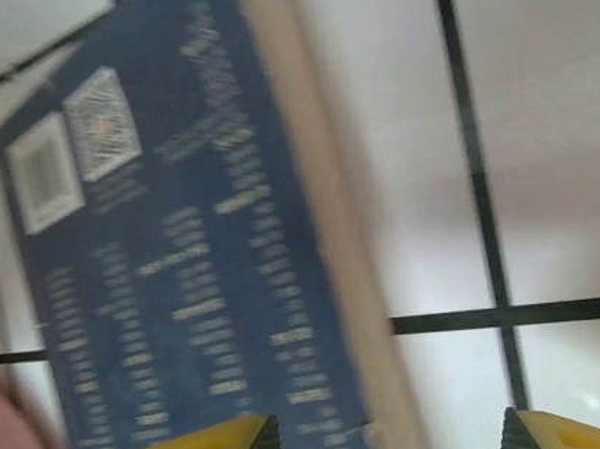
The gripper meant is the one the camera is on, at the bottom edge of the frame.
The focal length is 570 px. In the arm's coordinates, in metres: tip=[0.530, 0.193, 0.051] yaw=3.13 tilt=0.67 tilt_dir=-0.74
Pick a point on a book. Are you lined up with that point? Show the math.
Book: at (202, 281)
Spot straight below the gripper: (470, 388)
Gap right in the image ~ -0.064 m
Gap up in the image ~ 0.021 m
Image right, in the arm's axes = (cos(yaw), sin(yaw)) = (cos(3.13), sin(3.13)) = (-1.000, 0.012)
Image up, in the arm's axes = (-sin(yaw), cos(yaw)) = (-0.012, -1.000)
Move = gap right * image right + gap up * image up = -0.064 * (-1.000, 0.012) + 0.021 * (-0.012, -1.000) = (0.064, -0.022) m
New position = tip + move = (0.530, 0.193) + (0.064, -0.022) = (0.594, 0.171) m
Distance to move = sqrt(0.064**2 + (-0.022)**2) = 0.068 m
Lined up (within 0.02 m)? 0.068 >= 0.02, so no
